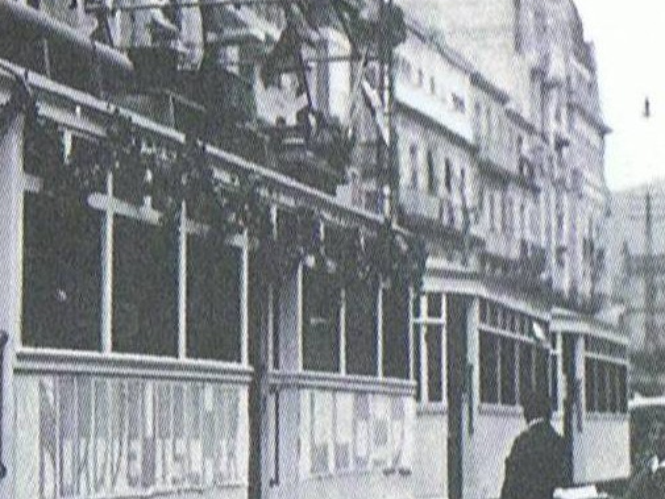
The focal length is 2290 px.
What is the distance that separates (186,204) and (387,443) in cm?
577

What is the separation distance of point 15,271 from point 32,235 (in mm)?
384

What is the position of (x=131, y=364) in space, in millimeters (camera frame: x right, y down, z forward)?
(-1038, 590, 11764)

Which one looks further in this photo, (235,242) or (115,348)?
(235,242)

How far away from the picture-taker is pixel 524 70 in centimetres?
7733

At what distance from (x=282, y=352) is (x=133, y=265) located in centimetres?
321

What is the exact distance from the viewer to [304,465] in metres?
15.5

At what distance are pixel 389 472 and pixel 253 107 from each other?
3.20 metres

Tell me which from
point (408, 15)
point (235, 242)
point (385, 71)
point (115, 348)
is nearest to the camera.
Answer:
point (115, 348)

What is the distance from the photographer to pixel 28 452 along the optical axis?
1031 cm

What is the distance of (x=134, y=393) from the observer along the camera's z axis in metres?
11.9

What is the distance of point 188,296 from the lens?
1292 cm

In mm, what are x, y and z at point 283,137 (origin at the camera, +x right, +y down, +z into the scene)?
(-355, -815, 16649)

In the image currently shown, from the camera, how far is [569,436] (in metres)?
27.9

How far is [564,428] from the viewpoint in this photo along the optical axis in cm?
2802

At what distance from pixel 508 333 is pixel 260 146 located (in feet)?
31.3

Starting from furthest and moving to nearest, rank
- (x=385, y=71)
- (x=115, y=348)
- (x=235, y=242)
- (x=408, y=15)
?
(x=408, y=15) → (x=385, y=71) → (x=235, y=242) → (x=115, y=348)

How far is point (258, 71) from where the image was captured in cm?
2237

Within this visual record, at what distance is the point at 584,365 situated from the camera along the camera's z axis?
29761mm

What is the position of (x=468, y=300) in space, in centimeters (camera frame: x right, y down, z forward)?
(133, 50, 2251)

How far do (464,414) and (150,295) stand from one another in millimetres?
10615
